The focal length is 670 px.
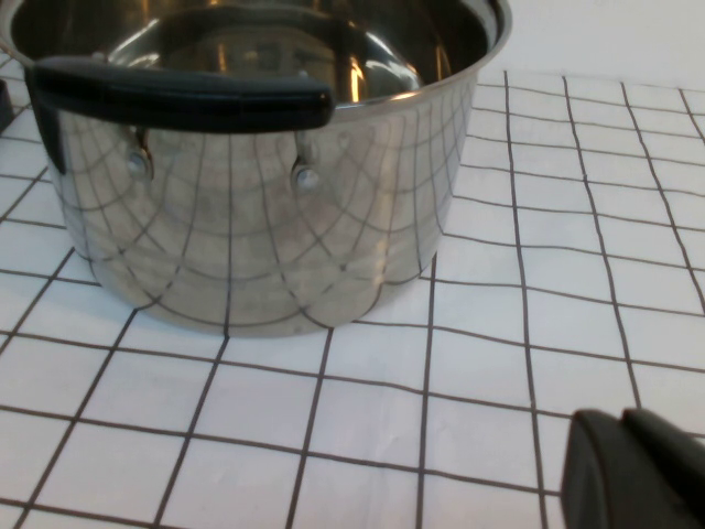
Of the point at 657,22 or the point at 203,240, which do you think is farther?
the point at 657,22

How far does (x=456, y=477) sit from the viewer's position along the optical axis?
0.270 meters

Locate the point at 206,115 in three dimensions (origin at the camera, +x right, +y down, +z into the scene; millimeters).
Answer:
(-37, -42, 172)

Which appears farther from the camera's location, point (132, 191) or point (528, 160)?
point (528, 160)

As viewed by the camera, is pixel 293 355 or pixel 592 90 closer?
pixel 293 355

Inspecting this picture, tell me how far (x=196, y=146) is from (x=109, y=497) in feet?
0.446

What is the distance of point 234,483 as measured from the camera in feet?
0.859

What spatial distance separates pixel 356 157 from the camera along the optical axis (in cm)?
25.4

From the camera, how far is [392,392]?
0.298 meters

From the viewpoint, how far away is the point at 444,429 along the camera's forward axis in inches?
11.29

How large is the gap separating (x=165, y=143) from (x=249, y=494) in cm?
13.5

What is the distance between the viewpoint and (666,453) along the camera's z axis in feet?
0.320

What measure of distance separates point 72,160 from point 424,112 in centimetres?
14.1

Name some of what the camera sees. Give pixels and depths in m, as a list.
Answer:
- pot [266,177]: 0.247 m

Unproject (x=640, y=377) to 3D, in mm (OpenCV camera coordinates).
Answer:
(136, 46, 316)

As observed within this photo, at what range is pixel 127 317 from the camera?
1.050ft

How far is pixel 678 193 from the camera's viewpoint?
42.4 cm

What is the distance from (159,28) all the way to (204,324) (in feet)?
0.597
